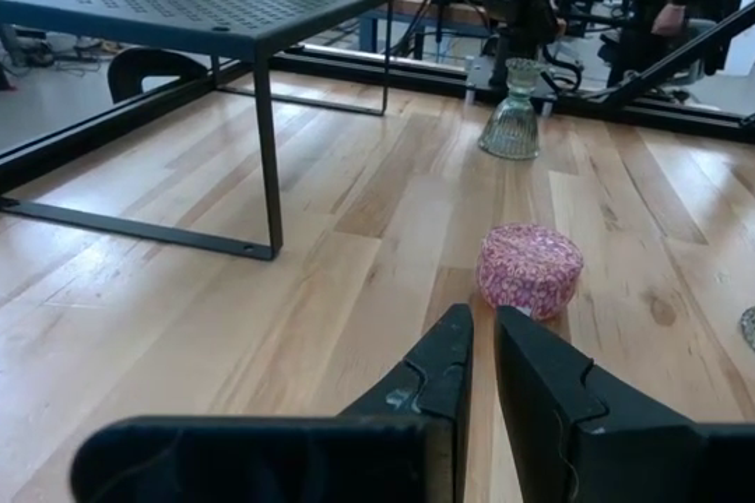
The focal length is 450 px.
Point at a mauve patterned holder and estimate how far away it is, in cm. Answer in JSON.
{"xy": [531, 259], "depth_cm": 26.2}
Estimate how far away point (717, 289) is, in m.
0.33
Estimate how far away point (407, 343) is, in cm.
25.2
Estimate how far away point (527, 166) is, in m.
0.47
